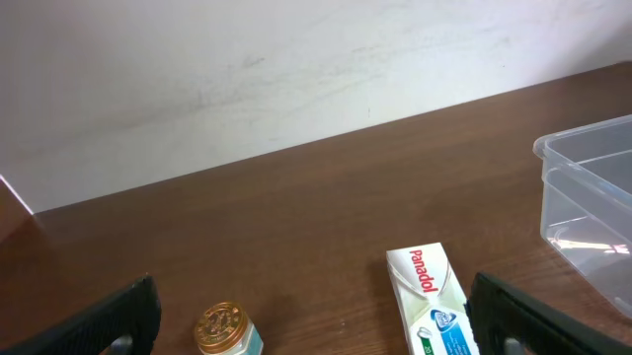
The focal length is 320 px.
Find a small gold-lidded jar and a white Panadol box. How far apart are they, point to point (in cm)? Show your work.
Small gold-lidded jar: at (224, 331), depth: about 23.3 cm
White Panadol box: at (429, 292), depth: about 25.0 cm
Difference across the image: about 15.7 cm
Depth difference = 25.0 - 23.3 = 1.7 cm
Distance = sqrt(difference across the image^2 + depth difference^2) = sqrt(15.7^2 + 1.7^2) = 15.8 cm
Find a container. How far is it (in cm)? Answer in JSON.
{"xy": [585, 153], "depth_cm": 27.7}
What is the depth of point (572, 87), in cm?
58.1
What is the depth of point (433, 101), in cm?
62.1
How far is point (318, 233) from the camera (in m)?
0.391
